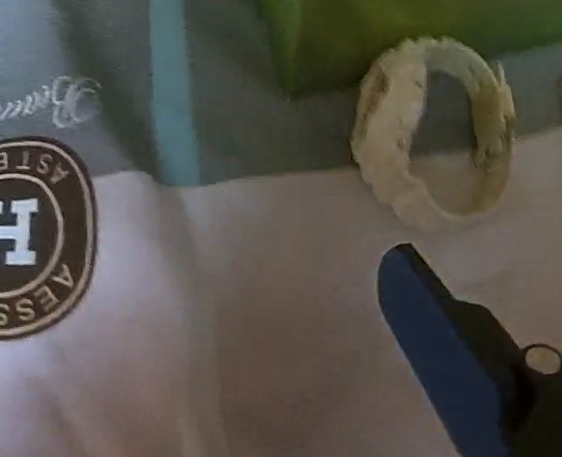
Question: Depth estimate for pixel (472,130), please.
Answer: Looks like 20.2 cm.

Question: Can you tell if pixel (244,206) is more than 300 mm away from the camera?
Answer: no

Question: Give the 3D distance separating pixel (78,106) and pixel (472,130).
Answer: They're about 15.9 cm apart.

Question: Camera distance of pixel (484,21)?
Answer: I'd say 18.7 cm.

